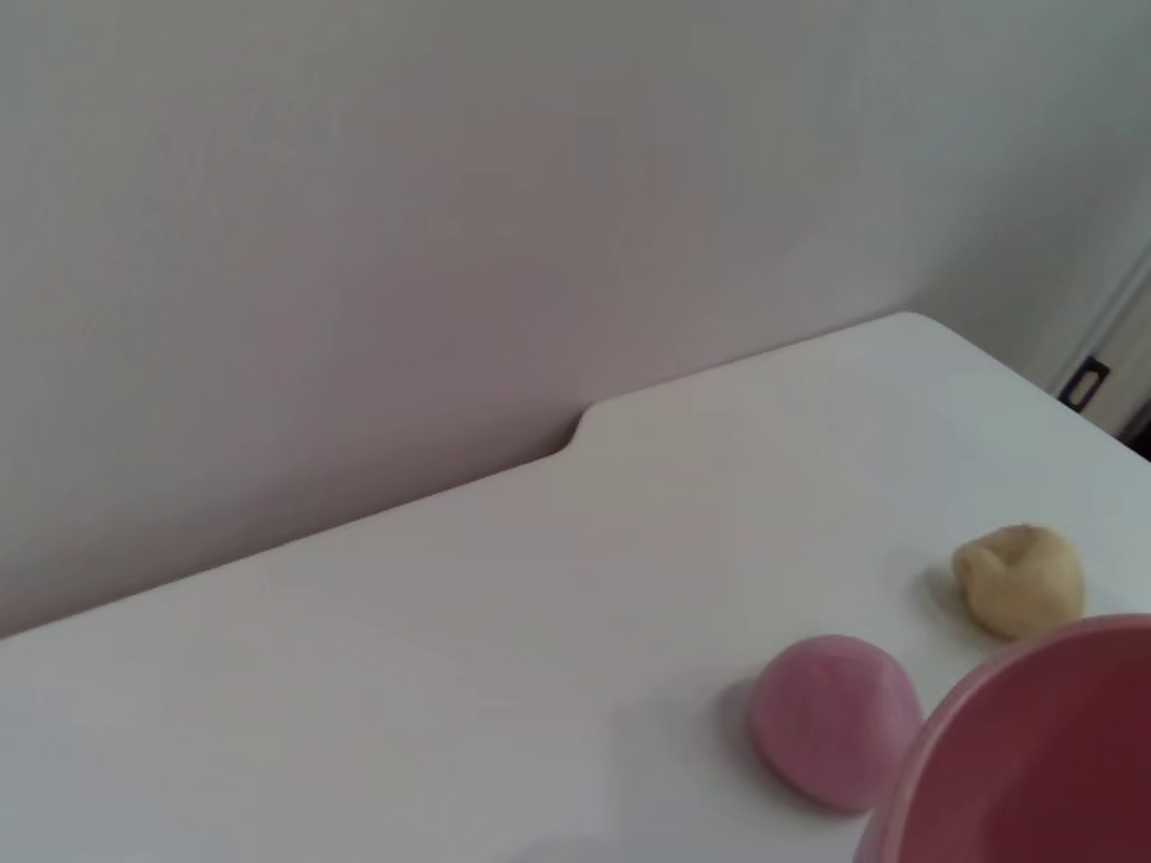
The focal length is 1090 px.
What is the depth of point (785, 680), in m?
0.409
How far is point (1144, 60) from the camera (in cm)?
86.7
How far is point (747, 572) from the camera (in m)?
0.502
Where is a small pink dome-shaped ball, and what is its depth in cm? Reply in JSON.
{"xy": [837, 714], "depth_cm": 39.2}
